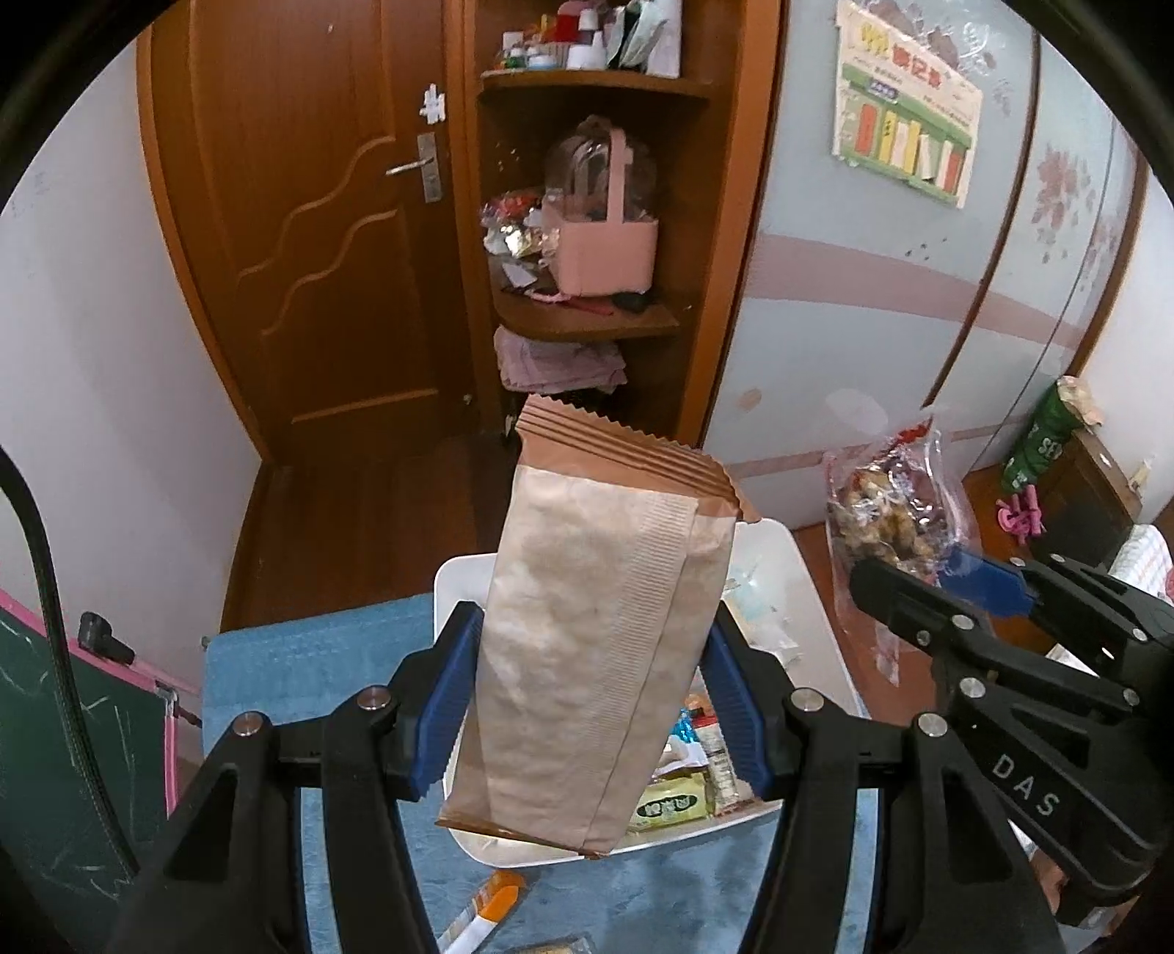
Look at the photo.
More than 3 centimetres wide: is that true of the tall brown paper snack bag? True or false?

True.

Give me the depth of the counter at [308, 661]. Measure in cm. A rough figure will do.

The depth is 36 centimetres.

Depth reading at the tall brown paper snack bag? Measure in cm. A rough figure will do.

Close to 10 centimetres.

